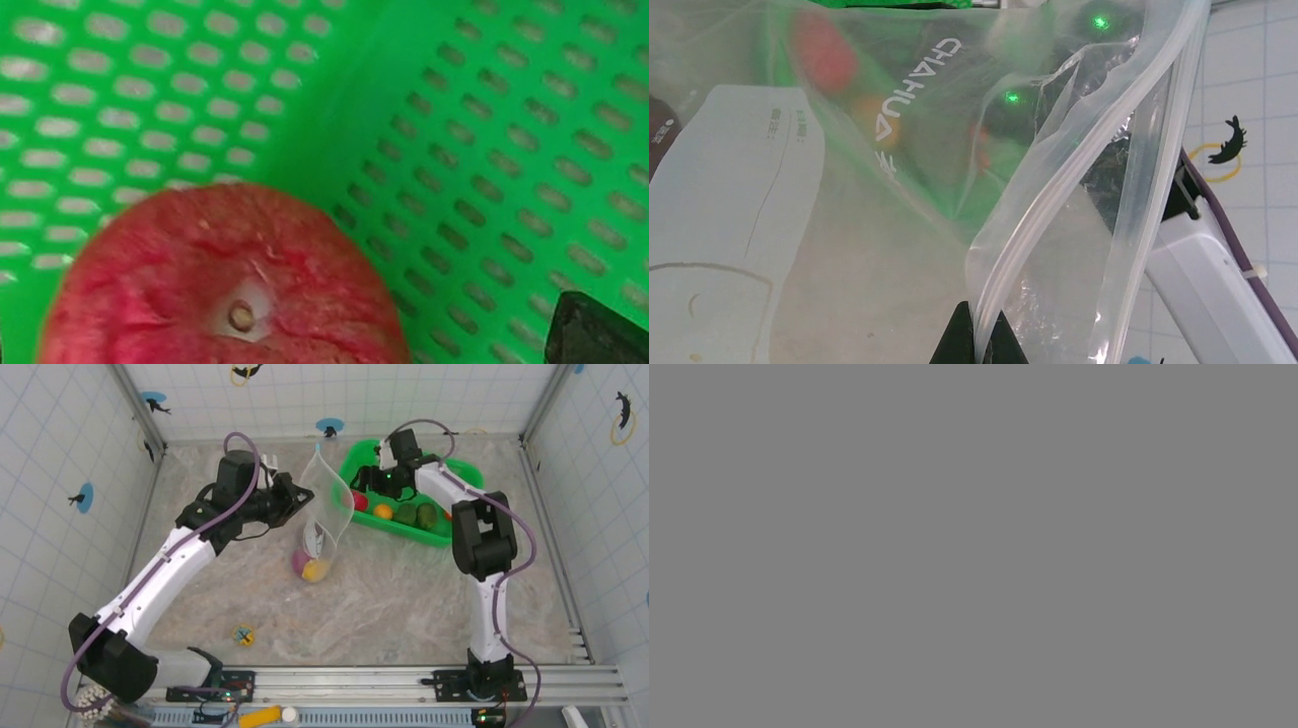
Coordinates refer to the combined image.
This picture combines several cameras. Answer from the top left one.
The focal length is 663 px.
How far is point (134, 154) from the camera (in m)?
0.134
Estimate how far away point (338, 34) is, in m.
0.151
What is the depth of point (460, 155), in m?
0.145
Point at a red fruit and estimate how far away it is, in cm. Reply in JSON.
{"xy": [226, 341], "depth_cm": 10.7}
